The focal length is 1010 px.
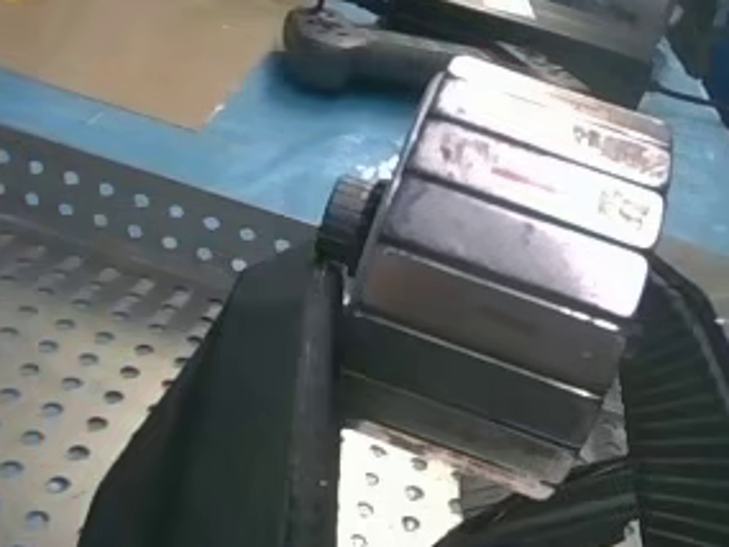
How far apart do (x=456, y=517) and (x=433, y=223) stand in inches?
9.59

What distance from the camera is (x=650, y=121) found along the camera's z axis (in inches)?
3.83

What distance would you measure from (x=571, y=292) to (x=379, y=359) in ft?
0.060

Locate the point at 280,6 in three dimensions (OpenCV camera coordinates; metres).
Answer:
(-0.062, -0.201, 0.735)

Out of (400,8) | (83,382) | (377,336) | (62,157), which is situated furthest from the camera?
(400,8)

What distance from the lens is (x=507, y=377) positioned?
89 mm

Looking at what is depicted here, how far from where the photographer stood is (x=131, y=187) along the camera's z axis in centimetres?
39.5

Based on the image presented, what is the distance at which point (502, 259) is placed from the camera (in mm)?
88

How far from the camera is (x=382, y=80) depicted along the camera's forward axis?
2.058ft

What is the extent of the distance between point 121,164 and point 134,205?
1.7cm

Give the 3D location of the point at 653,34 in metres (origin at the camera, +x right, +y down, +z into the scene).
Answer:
(0.248, -0.205, 0.838)

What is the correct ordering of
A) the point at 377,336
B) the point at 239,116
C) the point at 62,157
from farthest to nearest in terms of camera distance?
the point at 239,116 → the point at 62,157 → the point at 377,336

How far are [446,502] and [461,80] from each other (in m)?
0.246

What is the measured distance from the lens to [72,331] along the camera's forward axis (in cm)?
34.9

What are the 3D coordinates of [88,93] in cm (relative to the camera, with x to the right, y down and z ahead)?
(-14.5, -9.6, 52.2)

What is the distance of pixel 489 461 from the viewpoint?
9.4 cm

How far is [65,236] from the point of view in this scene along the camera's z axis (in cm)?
39.8

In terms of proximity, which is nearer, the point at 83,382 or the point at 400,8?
the point at 83,382

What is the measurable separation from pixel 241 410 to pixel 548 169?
3.9 centimetres

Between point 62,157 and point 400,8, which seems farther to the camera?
point 400,8

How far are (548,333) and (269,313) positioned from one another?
0.079ft

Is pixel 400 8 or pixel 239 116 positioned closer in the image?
pixel 239 116

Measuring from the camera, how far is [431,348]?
9.0 centimetres
